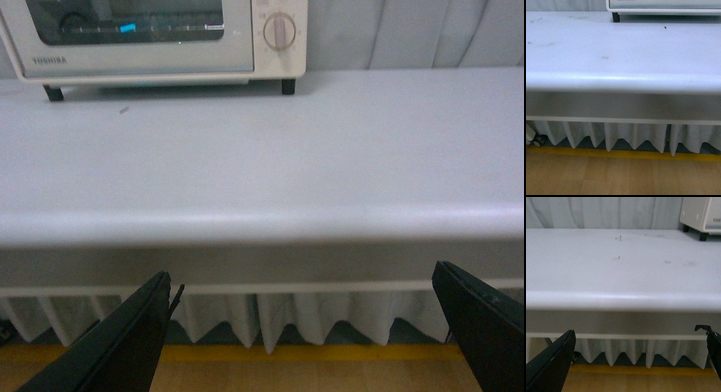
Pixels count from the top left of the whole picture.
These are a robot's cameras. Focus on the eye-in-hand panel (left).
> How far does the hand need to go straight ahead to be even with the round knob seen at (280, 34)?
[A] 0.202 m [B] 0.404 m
[B]
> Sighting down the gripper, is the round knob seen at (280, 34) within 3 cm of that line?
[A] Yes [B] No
[B]
